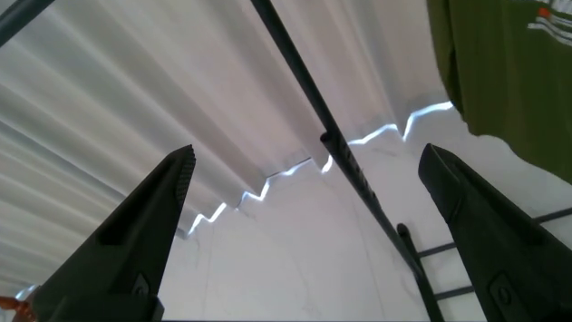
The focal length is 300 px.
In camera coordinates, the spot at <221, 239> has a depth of 60.4 inches.
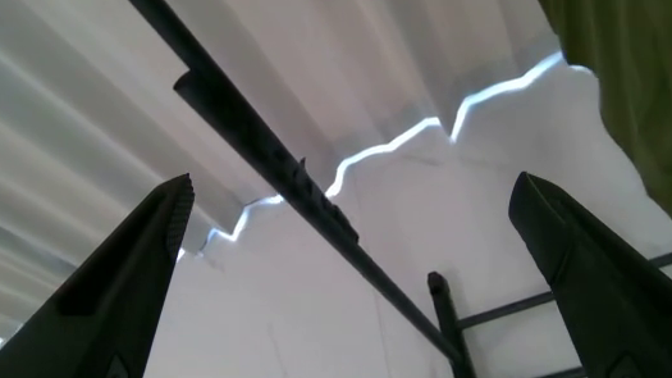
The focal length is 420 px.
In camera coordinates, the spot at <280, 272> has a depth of 47.3 inches.
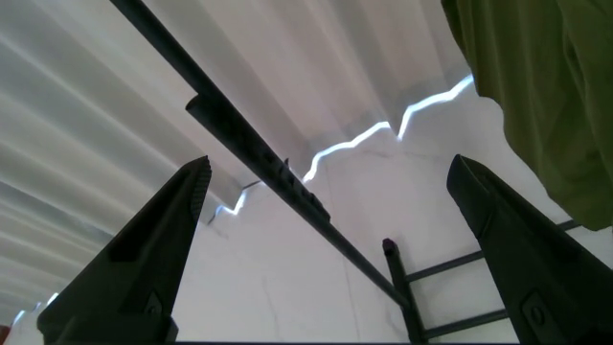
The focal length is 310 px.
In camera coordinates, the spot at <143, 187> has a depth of 51.4 inches.
